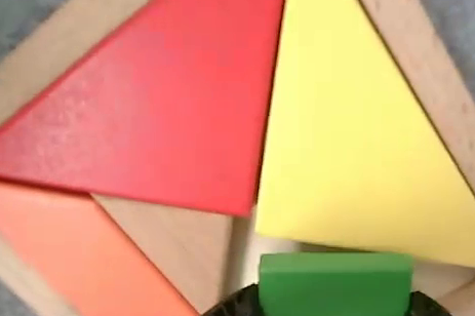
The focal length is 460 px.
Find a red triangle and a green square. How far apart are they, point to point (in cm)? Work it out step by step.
Red triangle: at (156, 118), depth ≈ 10.8 cm
Green square: at (333, 307), depth ≈ 11.3 cm
Difference across the image ≈ 6.1 cm
Depth difference = 11.3 - 10.8 = 0.5 cm
Distance = √(difference across the image² + depth difference²) = √(6.1² + 0.5²) = 6.1 cm
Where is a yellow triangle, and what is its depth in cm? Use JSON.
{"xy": [361, 173], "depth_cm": 11.3}
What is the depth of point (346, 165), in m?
0.112
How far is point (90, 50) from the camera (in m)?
0.104
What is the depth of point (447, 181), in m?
0.114
